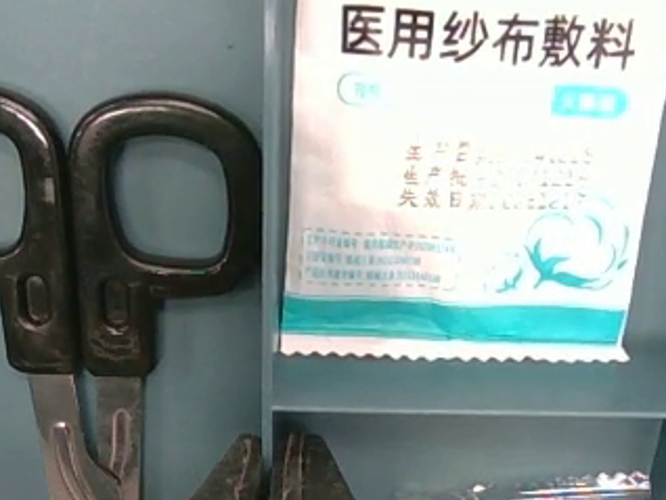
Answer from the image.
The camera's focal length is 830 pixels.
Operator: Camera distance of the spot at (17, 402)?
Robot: 144 millimeters
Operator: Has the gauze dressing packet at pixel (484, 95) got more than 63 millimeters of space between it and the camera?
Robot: Yes
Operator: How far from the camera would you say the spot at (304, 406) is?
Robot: 122 millimeters
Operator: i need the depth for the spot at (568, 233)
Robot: 133 millimeters
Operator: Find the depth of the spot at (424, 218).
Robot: 131 millimeters
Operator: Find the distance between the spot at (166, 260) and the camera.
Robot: 136 millimeters
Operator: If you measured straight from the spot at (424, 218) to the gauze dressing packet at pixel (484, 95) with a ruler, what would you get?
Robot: 20 millimeters
